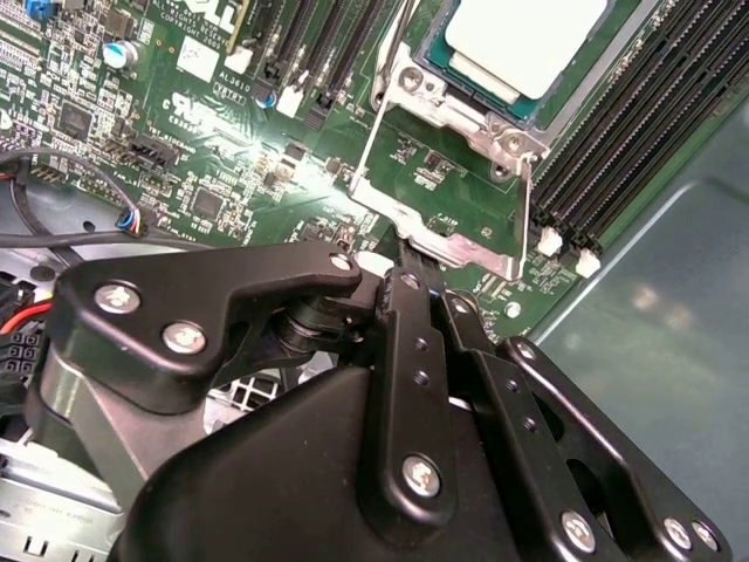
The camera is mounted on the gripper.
Q: 2.7 centimetres: is the white sticker at (199, 59) wider than that?
A: no
Q: How much distance separates the camera from the white sticker at (199, 59) (centimeters)?
A: approx. 17.0 centimetres
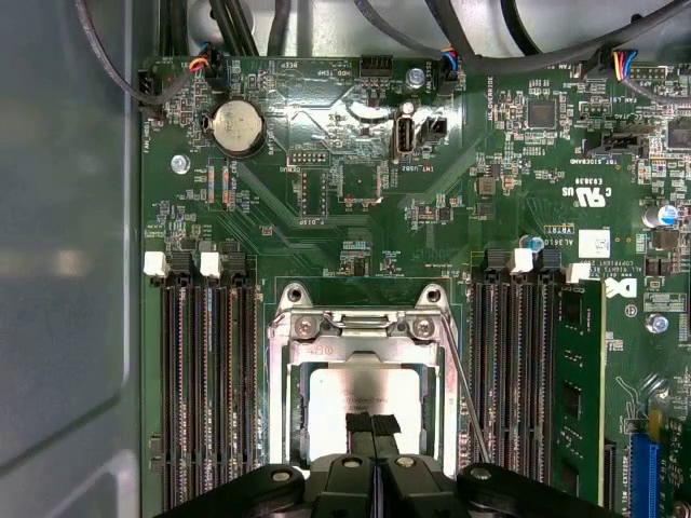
Q: How much distance separates the camera from the green circuit board at (553, 155) (centimeters)?
A: approx. 17.4 centimetres
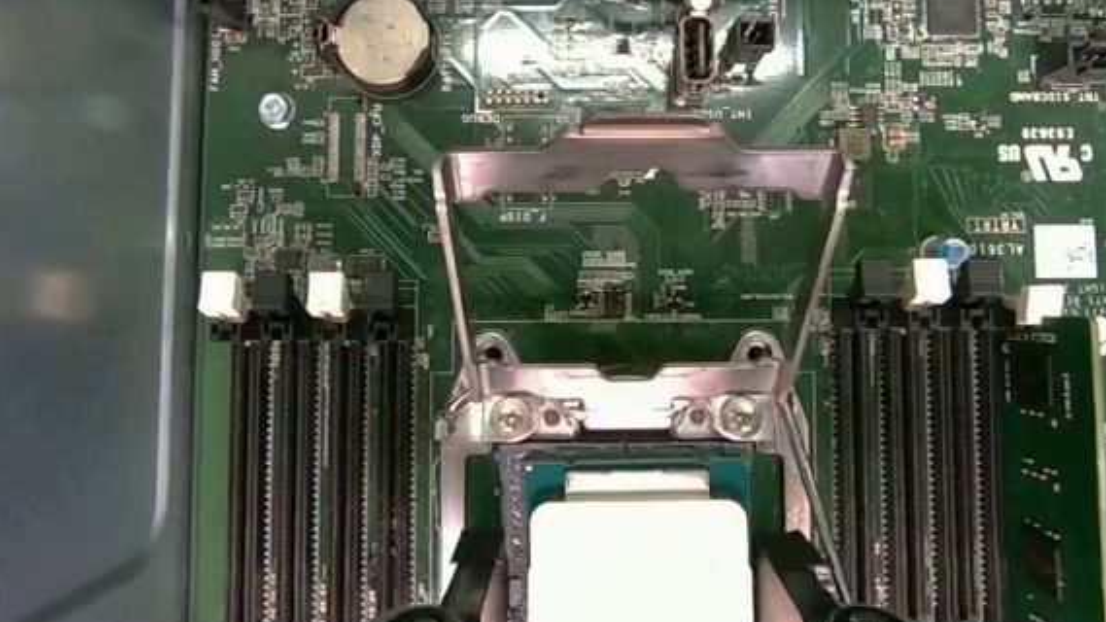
Q: How much distance separates the camera from the white sticker at (1066, 255) (centimeters)?
A: approx. 16.3 centimetres
